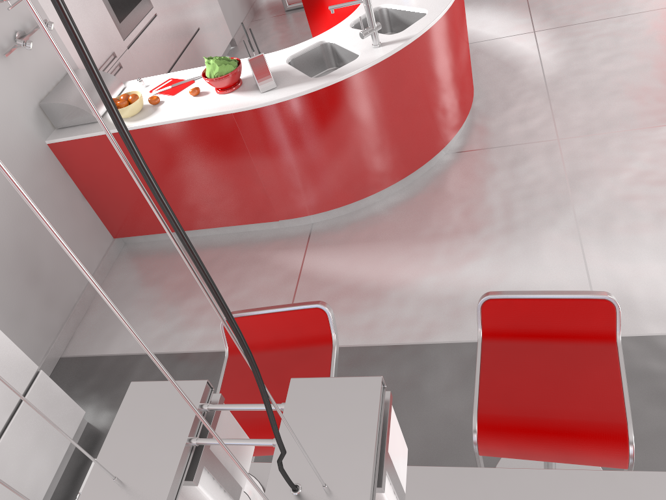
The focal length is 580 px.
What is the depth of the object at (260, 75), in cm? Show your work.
Opposite edges: (255, 56), (268, 90)
Actual span ≈ 19.8 cm
Apparent span = √((268 − 255)² + (90 − 56)²) = 36 px
Depth = focal length × actual span ÷ apparent span = 580 × 19.8 ÷ 36 = 319.0 cm
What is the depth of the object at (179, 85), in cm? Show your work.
Opposite edges: (156, 93), (202, 76)
Actual span ≈ 28.7 cm
Apparent span = √((202 − 156)² + (93 − 76)²) = 49 px
Depth = focal length × actual span ÷ apparent span = 580 × 28.7 ÷ 49 = 339.7 cm
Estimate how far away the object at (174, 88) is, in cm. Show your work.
Opposite edges: (157, 92), (193, 81)
Actual span ≈ 22.7 cm
Apparent span = √((193 − 157)² + (92 − 81)²) = 38 px
Depth = focal length × actual span ÷ apparent span = 580 × 22.7 ÷ 38 = 346.5 cm
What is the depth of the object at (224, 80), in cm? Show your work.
Opposite edges: (202, 77), (241, 63)
Actual span ≈ 22.9 cm
Apparent span = √((241 − 202)² + (77 − 63)²) = 41 px
Depth = focal length × actual span ÷ apparent span = 580 × 22.9 ÷ 41 = 324.0 cm
